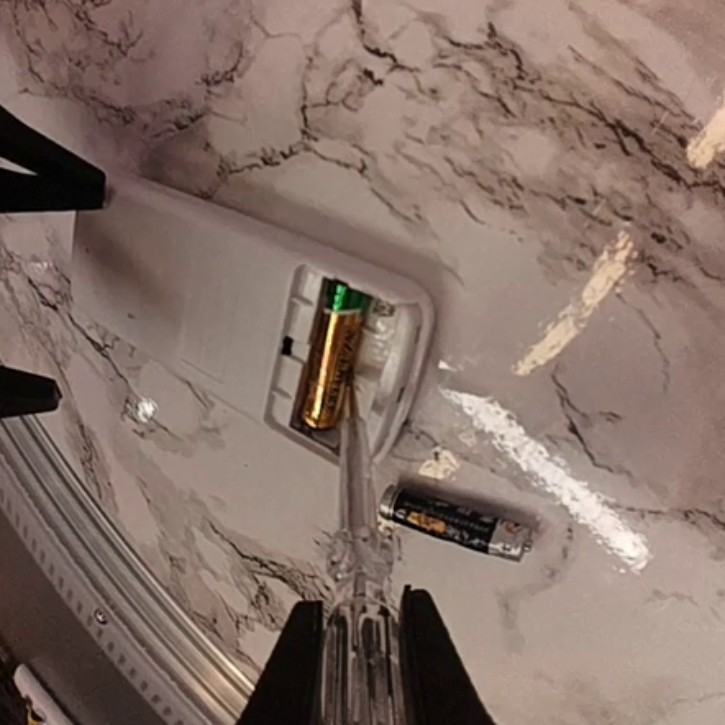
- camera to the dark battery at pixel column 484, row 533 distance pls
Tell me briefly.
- About 137 mm.
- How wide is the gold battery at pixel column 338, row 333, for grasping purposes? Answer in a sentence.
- I'd estimate 11 mm.
